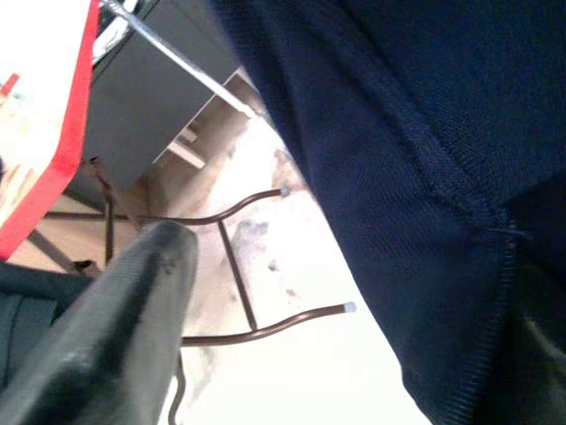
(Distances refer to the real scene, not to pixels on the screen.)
From the point at x=273, y=99 to the point at x=404, y=21 it is three centimetres.
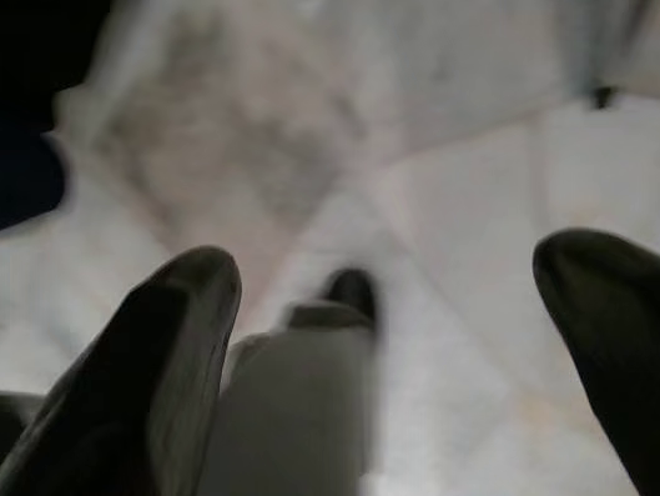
From the point at x=429, y=136 to the point at x=406, y=154 it is three centimetres.
